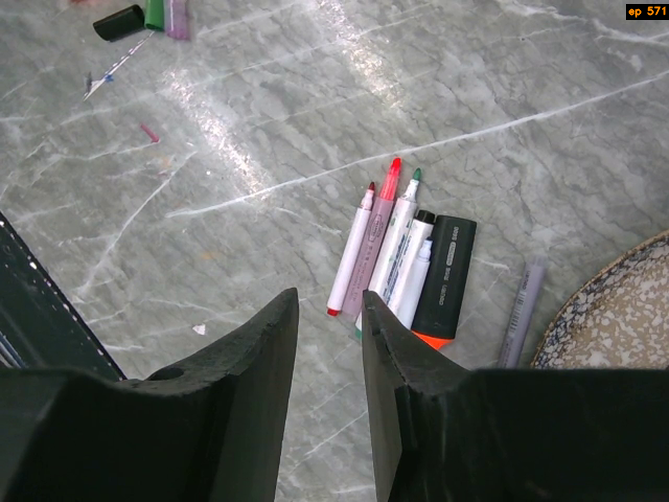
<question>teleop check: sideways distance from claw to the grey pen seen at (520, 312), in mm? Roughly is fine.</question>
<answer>Should be 112 mm to the right.</answer>
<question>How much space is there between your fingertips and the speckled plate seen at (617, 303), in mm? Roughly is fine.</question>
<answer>That's about 187 mm.</answer>
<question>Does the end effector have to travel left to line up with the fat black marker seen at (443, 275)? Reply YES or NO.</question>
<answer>NO</answer>
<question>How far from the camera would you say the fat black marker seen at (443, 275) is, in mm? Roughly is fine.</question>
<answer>Looks like 245 mm.</answer>
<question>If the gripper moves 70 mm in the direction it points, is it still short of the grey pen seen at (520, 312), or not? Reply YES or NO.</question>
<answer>NO</answer>
